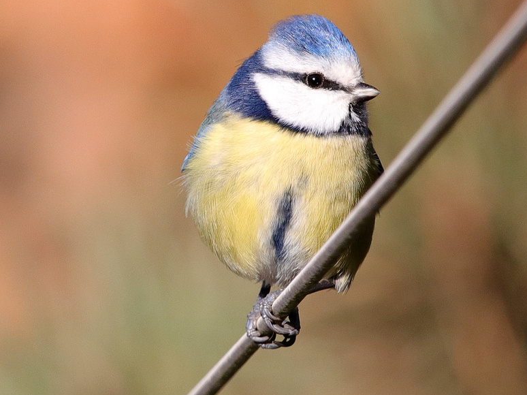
(1) Can I get the width of the blue tit?
A: 0.085 m
B: 0.048 m
Solution: B: 0.048 m
(2) Compute the depth of the blue tit in camera coordinates.
A: 0.209 m
B: 0.349 m
Solution: B: 0.349 m
